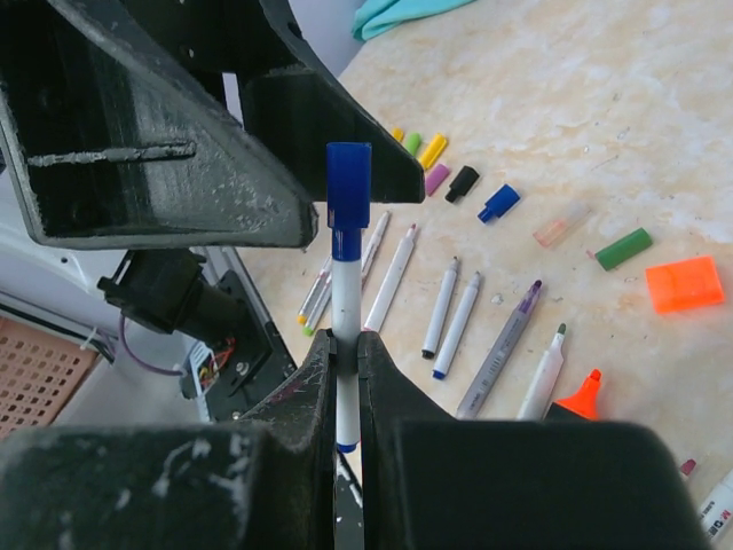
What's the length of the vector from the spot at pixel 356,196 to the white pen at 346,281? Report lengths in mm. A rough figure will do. Around 26 mm.
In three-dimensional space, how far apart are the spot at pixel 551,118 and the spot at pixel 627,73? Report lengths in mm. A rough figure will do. 59 mm
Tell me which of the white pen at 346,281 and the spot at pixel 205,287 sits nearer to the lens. Looks like the white pen at 346,281.
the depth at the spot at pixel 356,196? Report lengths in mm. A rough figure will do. I'd estimate 122 mm.
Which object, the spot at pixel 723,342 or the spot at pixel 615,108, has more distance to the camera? Probably the spot at pixel 615,108.
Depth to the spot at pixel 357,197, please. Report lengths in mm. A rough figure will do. Depth: 122 mm.
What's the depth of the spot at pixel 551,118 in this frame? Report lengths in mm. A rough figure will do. Around 365 mm.
